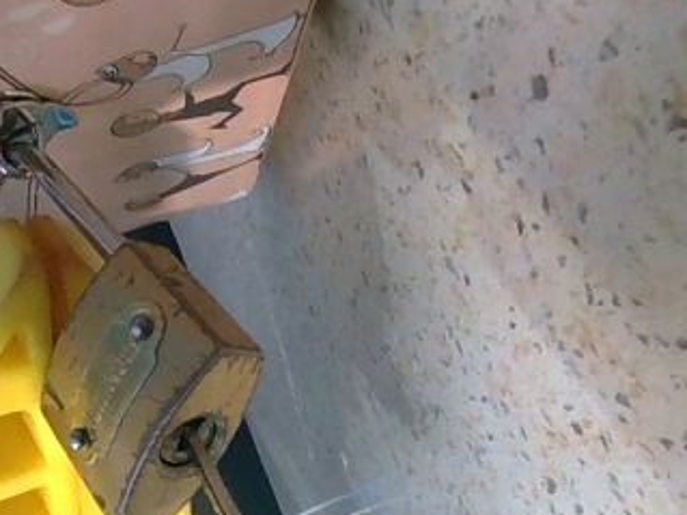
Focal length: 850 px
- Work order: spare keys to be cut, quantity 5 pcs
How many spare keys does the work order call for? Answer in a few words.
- 5 pcs
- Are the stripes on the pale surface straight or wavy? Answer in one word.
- Speckled
- What depth would a depth sensor at the camera report for the point at <632, 401>?
- I'd estimate 111 millimetres.
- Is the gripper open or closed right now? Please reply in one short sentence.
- I can't tell, because too little of the gripper is in view.
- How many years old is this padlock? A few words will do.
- Can't tell from the photo
- Is the point at <401, 475> nearer the camera than the point at <181, 462> is? Write 1 for yes and 0 for no.
- 0
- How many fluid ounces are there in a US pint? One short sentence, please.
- A US pint holds 16 US fluid ounces.
